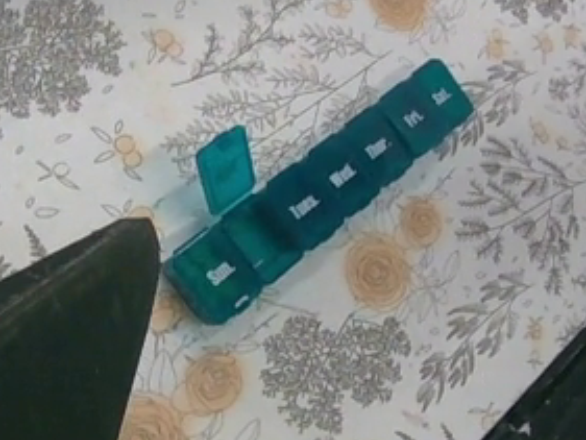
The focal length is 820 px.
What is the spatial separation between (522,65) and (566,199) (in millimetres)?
93

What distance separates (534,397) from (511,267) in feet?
0.246

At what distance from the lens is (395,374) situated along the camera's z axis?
0.431 m

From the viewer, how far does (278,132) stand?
17.10 inches

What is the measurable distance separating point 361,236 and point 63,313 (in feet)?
1.086

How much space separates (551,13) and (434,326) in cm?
24.8

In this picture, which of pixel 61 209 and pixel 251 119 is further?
pixel 251 119

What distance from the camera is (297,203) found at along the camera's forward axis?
403 millimetres

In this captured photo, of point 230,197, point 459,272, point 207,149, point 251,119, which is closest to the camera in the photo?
point 207,149

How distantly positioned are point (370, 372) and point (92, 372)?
310 mm

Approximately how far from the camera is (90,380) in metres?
0.127

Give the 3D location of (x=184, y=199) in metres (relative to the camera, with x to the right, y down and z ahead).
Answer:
(-0.051, -0.011, 0.405)

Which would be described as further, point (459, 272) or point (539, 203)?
point (539, 203)

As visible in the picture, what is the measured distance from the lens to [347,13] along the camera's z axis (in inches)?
18.55

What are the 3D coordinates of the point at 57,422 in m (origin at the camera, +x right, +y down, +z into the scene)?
(-0.031, 0.027, 0.117)

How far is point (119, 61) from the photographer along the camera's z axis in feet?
1.335

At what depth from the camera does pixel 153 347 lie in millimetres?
384

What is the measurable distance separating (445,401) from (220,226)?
15.7 centimetres

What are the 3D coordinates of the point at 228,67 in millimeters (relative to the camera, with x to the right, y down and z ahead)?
(-33, -80, 431)

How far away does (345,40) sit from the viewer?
46.6cm

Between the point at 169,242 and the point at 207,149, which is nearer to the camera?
the point at 207,149

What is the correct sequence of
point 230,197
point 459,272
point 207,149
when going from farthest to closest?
1. point 459,272
2. point 230,197
3. point 207,149

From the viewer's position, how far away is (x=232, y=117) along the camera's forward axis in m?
0.426
